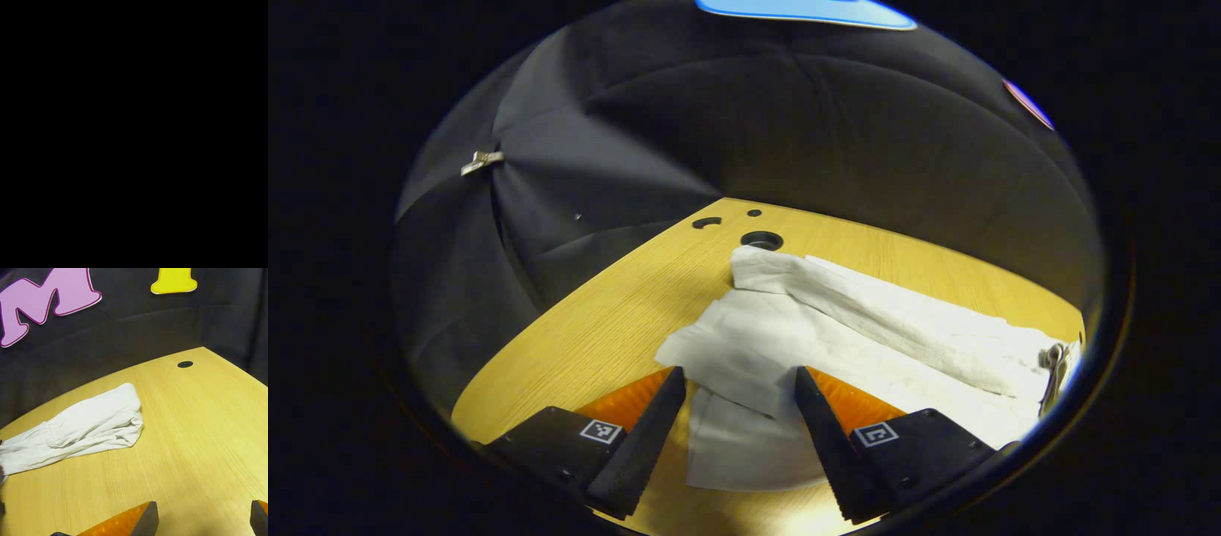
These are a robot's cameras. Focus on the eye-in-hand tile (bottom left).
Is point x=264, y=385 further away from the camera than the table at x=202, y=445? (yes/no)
Yes
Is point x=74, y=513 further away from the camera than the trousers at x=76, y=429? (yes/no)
No
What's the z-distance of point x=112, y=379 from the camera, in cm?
Close to 71.8 cm.
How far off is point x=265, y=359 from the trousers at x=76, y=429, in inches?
The distance is about 29.8 in.
